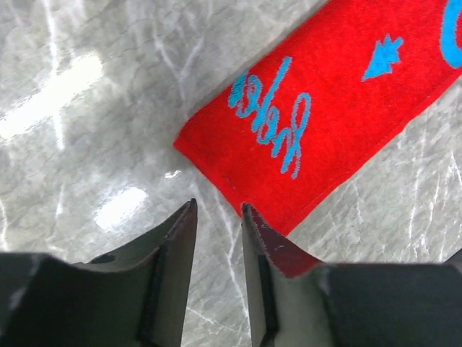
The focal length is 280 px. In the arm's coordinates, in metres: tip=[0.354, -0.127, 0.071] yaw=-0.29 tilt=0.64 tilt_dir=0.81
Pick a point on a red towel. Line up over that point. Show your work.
Red towel: pixel (307, 116)
Where the gripper would land: (195, 174)
Offset right in the picture ~ 0.083 m
Offset up in the picture ~ 0.040 m
Picture right, in the arm's axes = (cos(yaw), sin(yaw)) = (cos(-0.29), sin(-0.29)) = (0.958, -0.286)
Picture up, in the arm's axes = (-sin(yaw), cos(yaw)) = (0.286, 0.958)
Move = offset right * picture right + offset up * picture up = 0.083 * (0.958, -0.286) + 0.040 * (0.286, 0.958) = (0.091, 0.015) m
New position = tip + move = (0.354, -0.127) + (0.091, 0.015) = (0.445, -0.112) m
Distance to move = sqrt(0.091**2 + 0.015**2) = 0.092 m
Lined up already (within 0.02 m)? 0.092 >= 0.02, so no
